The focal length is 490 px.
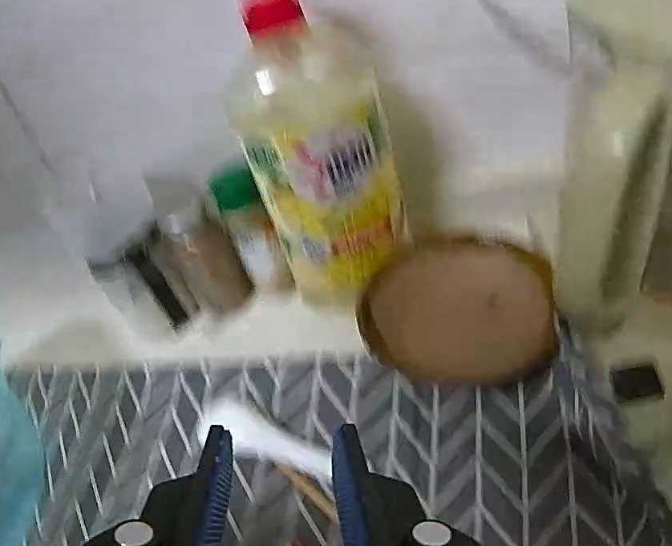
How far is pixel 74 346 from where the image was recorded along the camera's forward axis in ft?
1.437

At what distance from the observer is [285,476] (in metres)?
0.291

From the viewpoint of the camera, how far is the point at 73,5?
308mm

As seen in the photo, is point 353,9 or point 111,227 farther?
point 111,227

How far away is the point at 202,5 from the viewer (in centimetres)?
31.5

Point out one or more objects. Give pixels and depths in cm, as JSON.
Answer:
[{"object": "cream appliance", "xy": [662, 157], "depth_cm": 18.6}, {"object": "round wooden lid", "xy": [462, 317], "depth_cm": 34.1}, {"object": "yellow soap bottle", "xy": [317, 173], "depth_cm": 30.0}]

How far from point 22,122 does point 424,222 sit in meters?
0.380

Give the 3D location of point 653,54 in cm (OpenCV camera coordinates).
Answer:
(13.8, -9.6, 16.4)

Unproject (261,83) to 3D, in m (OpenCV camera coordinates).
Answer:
(-0.043, -0.115, 0.279)

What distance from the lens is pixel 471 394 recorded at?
0.995 feet

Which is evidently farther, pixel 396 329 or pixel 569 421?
pixel 396 329

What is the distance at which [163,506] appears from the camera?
8.0cm

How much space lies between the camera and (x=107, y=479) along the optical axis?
0.312 m

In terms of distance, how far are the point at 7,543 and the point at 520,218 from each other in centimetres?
49.0

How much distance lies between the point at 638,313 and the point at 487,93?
7.70 inches

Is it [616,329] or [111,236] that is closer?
[616,329]

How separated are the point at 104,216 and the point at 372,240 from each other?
0.210 meters

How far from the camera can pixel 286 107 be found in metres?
0.278
